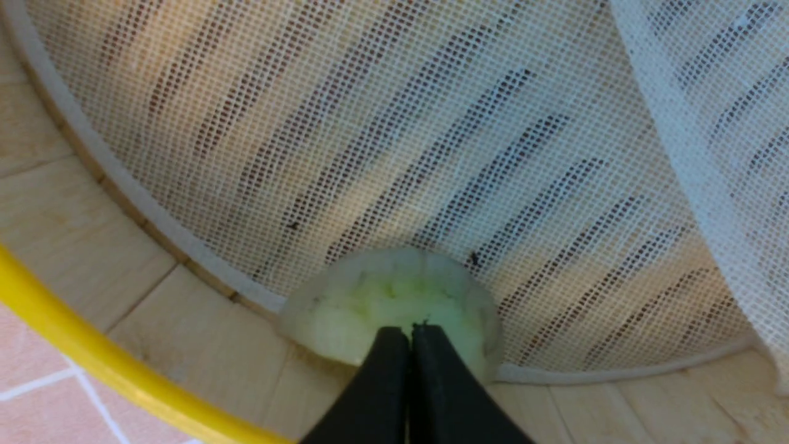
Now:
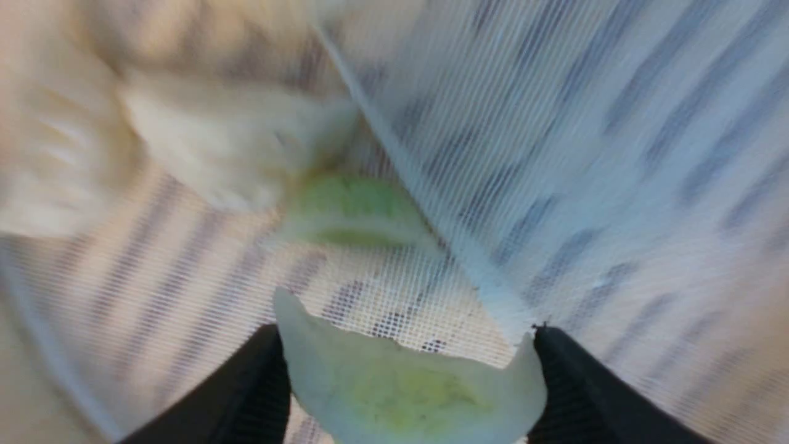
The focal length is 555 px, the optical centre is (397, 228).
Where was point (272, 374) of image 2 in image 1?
on the gripper
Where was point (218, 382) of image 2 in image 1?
on the gripper
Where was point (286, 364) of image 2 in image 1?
on the gripper
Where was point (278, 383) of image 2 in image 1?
on the gripper
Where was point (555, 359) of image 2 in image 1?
on the gripper
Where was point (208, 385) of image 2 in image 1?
on the gripper
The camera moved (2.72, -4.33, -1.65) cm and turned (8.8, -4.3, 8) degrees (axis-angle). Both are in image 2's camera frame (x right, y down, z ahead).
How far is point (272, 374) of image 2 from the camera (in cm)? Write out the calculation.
Same point in image 1: it moves with the camera, so can't triangulate
Depth ~ 10.1 cm
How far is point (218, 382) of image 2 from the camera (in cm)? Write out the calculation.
Same point in image 1: it moves with the camera, so can't triangulate
Depth ~ 9.1 cm
